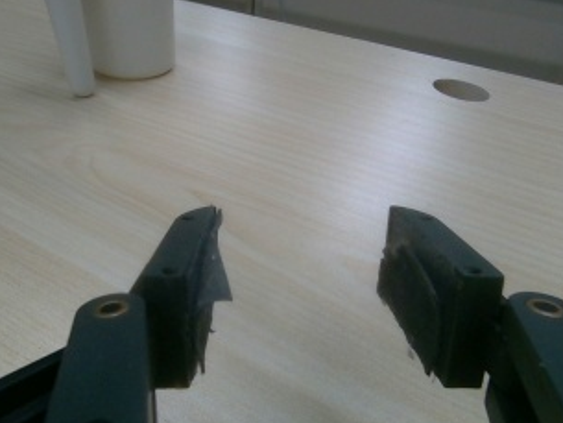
Estimate the distance from the camera to the spot at (x=525, y=169). Roughly is fine.
Answer: 27cm
The spot at (x=37, y=34): less than 56cm from camera? (yes/no)
Answer: yes
is the camera less than 30cm away from the spot at (x=224, y=183)
(yes/no)
Answer: yes
Estimate how far the spot at (x=93, y=253) lies from the spot at (x=525, y=169) in the physical scene. Roughly is fine.
Answer: 26cm
Distance from camera to the spot at (x=183, y=189): does it exceed 50cm? (yes/no)
Answer: no
